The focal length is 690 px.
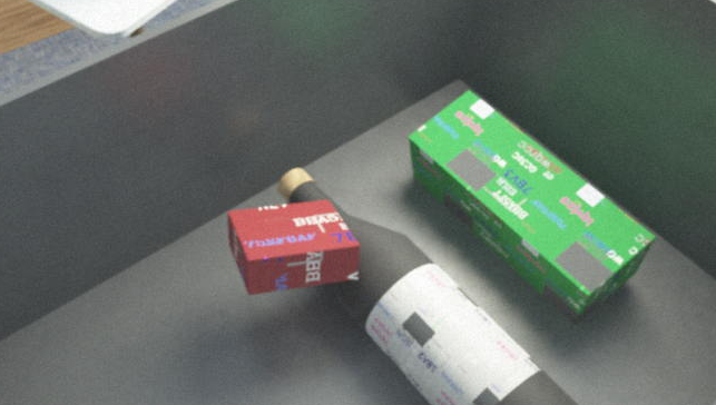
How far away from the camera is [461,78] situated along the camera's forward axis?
0.759 m

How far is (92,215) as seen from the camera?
52.7cm

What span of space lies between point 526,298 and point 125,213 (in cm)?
34.2

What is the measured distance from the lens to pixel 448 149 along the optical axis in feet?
1.991

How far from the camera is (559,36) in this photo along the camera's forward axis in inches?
24.56

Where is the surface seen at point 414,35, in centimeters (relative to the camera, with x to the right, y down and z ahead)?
(5.2, -15.6, 65.5)

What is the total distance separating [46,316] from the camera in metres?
0.565

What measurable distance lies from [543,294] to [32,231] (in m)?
0.413

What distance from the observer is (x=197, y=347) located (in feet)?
1.821

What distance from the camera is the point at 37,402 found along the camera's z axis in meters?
0.520

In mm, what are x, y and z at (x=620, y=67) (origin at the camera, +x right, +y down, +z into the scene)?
(216, -111, 589)

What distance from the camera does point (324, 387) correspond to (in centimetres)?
54.0

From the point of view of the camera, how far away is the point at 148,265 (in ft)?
1.971

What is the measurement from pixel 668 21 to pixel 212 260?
0.411 metres

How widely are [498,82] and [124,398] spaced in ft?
1.524

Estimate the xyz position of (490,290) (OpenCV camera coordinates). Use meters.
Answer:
(0.113, 0.076, 0.601)
